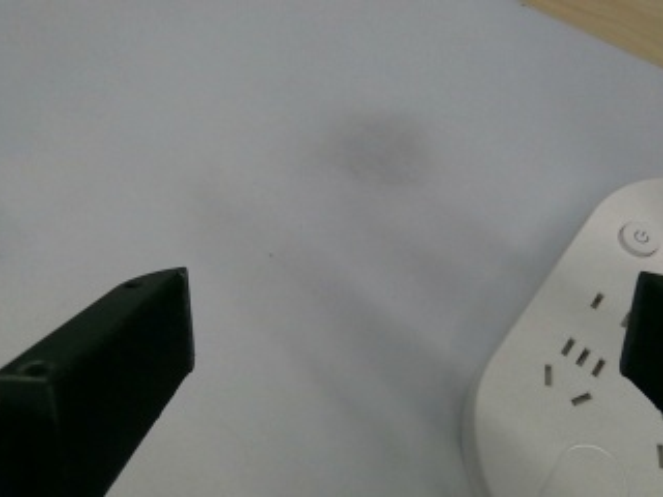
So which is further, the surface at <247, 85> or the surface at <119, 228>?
the surface at <247, 85>

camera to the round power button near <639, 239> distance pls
18.2 cm

